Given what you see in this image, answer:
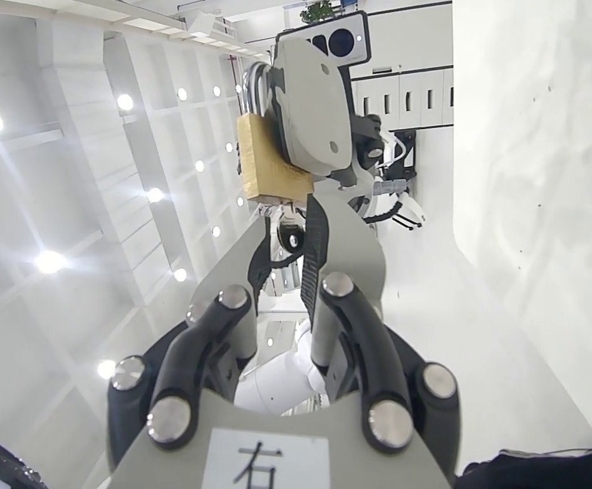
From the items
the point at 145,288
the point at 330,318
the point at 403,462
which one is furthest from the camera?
the point at 145,288

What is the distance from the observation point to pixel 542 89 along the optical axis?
0.291 metres

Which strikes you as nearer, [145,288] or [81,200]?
[81,200]

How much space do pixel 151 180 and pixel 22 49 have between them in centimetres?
248.0

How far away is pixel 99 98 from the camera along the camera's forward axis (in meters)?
3.906

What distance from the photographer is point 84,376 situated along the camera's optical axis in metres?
3.861

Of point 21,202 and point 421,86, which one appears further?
point 21,202

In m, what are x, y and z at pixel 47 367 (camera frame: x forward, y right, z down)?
(3.505, -3.031, 1.531)

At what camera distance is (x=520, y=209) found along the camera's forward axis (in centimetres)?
36.1

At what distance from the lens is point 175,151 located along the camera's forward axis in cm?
542.6

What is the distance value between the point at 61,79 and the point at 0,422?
396.5cm

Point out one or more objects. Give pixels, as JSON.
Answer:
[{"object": "key", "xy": [292, 237]}]

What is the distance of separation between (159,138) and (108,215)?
1.774m

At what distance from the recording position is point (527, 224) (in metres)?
0.348

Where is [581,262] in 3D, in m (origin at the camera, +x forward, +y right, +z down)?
(0.275, 0.254, 0.016)

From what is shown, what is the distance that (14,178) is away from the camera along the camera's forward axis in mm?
2981

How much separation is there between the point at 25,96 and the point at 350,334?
186.80 inches

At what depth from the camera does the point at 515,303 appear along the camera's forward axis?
1.287 feet
